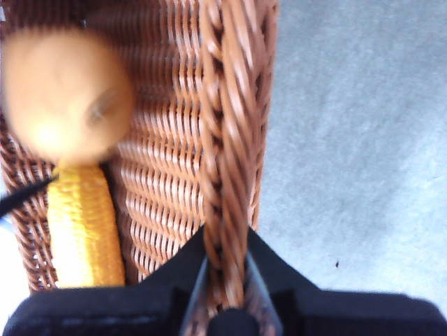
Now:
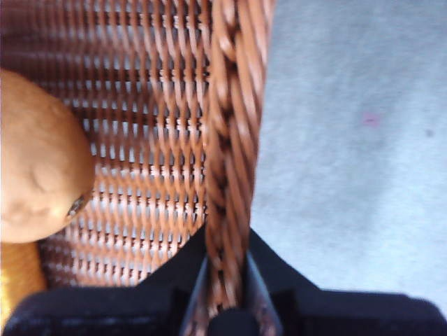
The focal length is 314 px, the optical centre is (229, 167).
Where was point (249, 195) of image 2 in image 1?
moved
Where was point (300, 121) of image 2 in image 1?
[407, 126]
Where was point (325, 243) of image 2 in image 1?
[403, 262]
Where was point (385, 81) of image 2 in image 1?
out of view
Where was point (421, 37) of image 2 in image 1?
out of view
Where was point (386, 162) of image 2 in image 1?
out of view
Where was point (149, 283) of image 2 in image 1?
on the gripper
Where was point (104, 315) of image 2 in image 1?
on the gripper
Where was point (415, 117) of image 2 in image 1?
out of view
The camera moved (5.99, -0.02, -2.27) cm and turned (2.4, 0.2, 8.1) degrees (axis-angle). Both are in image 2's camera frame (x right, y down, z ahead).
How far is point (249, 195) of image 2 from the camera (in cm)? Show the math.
Match in image 1: it moved, so can't triangulate
Depth by eye ~ 9.6 cm
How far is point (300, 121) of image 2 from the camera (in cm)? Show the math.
Match in image 1: (407, 126)
Lens distortion: small
Without the rotation = (407, 126) rotated by (-2.4, -0.2, -8.1) degrees = (398, 115)
Parallax in x = 398 - 300 = 98 px
Pixels from centre = 398 - 229 = 169 px
Depth = (focal length * move right - pixels from centre * move ahead) / parallax = (314 * 5.99 - 169 * (-2.27)) / 98 = (1880.86 - (-383.63)) / 98 = 2264.49 / 98 = 23.1 cm
